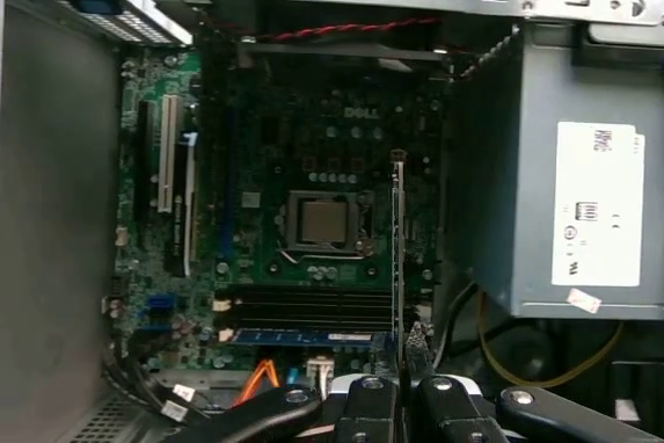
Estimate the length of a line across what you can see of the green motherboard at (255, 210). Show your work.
Physical size ≈ 24.7 cm
Edges: (118, 204), (441, 219)
Apparent size = √((441 − 118)² + (219 − 204)²) = 323 px
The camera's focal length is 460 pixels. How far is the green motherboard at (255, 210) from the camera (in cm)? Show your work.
Depth = focal length × physical size / apparent size = 460 × 24.7 / 323 = 35.2 cm
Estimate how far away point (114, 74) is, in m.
0.338
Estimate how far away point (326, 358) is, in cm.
33.4
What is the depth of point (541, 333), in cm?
37.3
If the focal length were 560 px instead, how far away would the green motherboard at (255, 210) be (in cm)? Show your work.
Depth = focal length × physical size / apparent size = 560 × 24.7 / 323 = 42.8 cm
